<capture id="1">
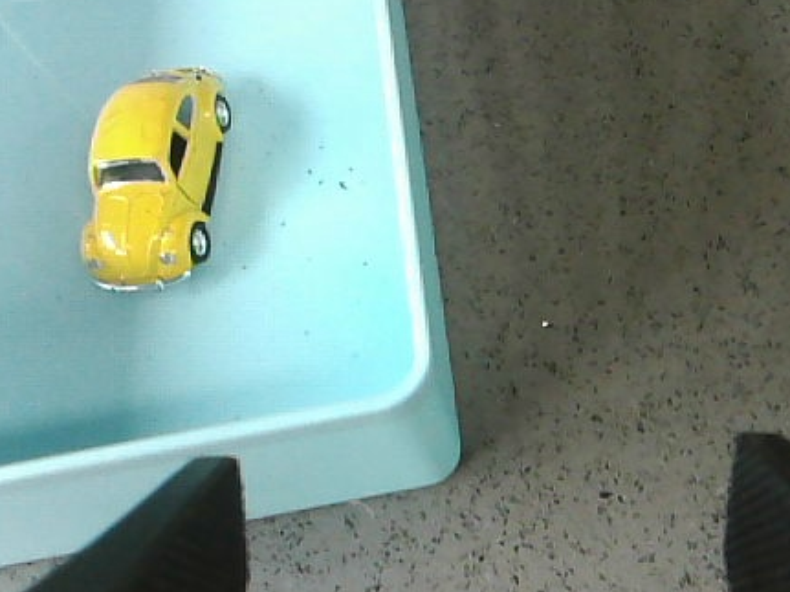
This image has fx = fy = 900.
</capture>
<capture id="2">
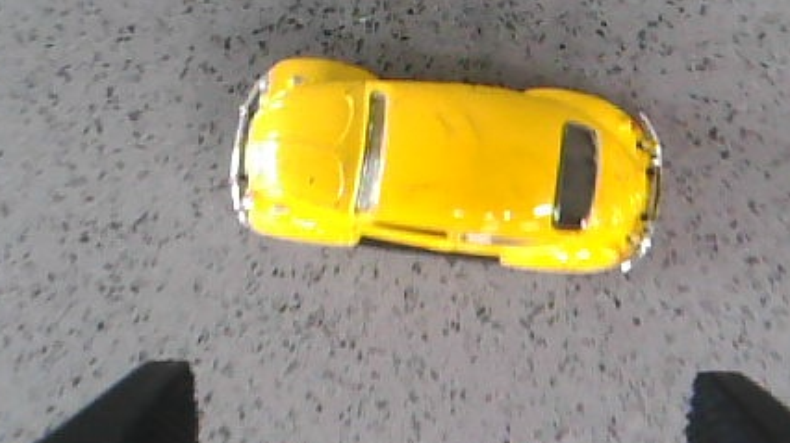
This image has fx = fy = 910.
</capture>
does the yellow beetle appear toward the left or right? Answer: Right
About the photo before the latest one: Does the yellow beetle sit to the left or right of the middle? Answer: Left
